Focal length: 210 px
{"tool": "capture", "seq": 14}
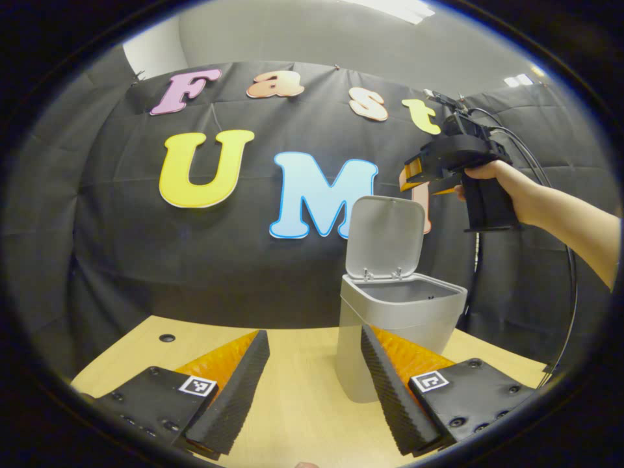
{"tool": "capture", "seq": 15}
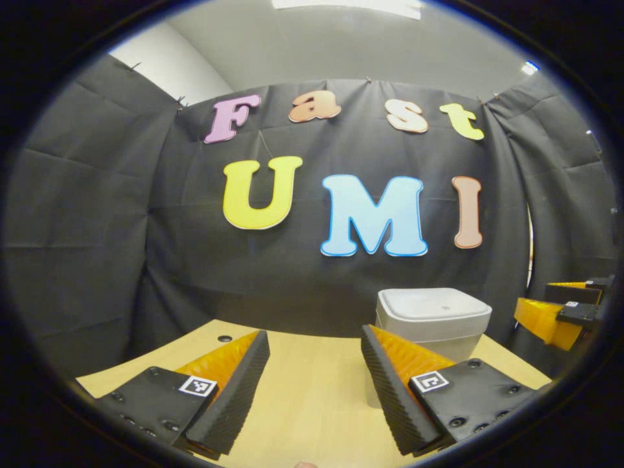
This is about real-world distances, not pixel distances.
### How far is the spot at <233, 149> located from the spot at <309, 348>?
roughly 1084 mm

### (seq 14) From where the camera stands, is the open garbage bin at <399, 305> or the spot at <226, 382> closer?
the spot at <226, 382>

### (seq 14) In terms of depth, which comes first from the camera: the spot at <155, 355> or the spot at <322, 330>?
the spot at <155, 355>

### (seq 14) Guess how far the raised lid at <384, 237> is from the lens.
roughly 522 mm

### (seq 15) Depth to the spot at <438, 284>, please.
roughly 737 mm

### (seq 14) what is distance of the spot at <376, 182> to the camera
roughly 833 mm

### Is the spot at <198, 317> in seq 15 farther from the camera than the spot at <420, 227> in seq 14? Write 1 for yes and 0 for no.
1

